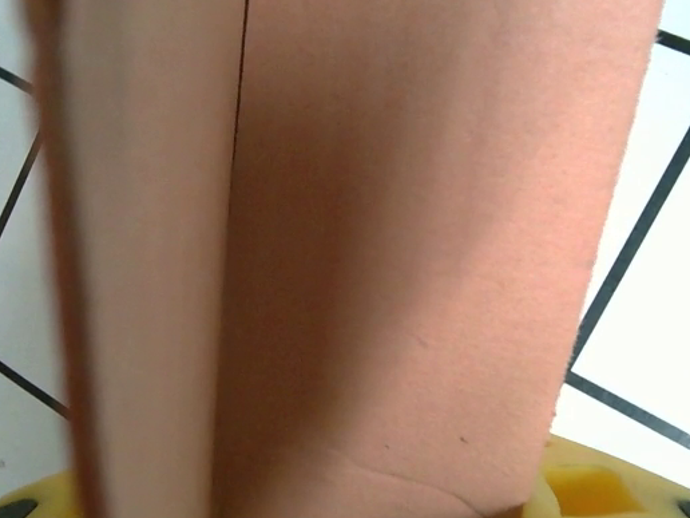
Has the surface at x=626, y=173 got more than 20 cm of space between it and the camera? True or false?
False
the depth at the surface at x=536, y=465? Report lengths in cm.
About 6.1 cm
Of the two, the surface at x=401, y=32 and the surface at x=659, y=208, which one is farther back?
The surface at x=659, y=208
Find the distance between the surface at x=253, y=287 and the camera. Report lengths in cm.
About 6.0 cm
does the camera sit more than 10 cm from the surface at x=544, y=483
True or false?
False
Less than 20 cm from the camera: is that where the surface at x=663, y=487 is? True or false?
True
